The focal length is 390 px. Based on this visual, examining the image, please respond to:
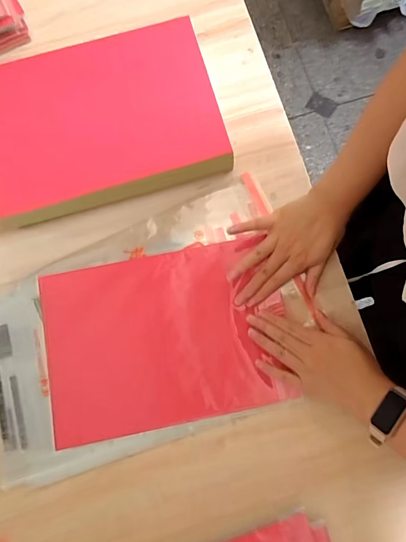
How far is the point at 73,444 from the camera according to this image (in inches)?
19.57

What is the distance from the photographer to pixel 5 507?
50.3 cm

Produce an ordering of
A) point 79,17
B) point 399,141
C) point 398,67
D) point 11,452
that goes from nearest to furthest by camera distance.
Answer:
point 399,141
point 398,67
point 11,452
point 79,17

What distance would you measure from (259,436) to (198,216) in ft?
0.93

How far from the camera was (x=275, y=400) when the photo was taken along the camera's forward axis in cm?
46.6

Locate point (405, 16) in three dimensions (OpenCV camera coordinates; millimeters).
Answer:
(747, -934, 1266)

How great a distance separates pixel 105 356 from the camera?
0.51 metres

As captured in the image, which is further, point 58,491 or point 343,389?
point 58,491

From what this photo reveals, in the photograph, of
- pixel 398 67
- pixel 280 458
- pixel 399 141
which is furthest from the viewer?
pixel 280 458

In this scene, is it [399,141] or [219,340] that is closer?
[399,141]

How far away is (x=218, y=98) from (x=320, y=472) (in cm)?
50.4

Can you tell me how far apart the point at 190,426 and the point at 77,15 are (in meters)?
0.59

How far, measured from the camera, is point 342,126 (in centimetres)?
131.9

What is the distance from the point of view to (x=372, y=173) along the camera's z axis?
15.76 inches

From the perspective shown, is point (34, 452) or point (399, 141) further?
point (34, 452)

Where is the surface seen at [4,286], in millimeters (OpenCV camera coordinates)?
(-244, 17, 551)

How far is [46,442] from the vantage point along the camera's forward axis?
1.643 feet

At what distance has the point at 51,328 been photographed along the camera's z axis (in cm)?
52.4

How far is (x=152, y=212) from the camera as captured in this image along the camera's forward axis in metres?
0.53

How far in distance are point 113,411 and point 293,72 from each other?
1.36 m

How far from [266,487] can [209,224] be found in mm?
328

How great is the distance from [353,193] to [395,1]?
127.8 centimetres

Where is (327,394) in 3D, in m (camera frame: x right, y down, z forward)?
(0.145, 0.139, 0.420)
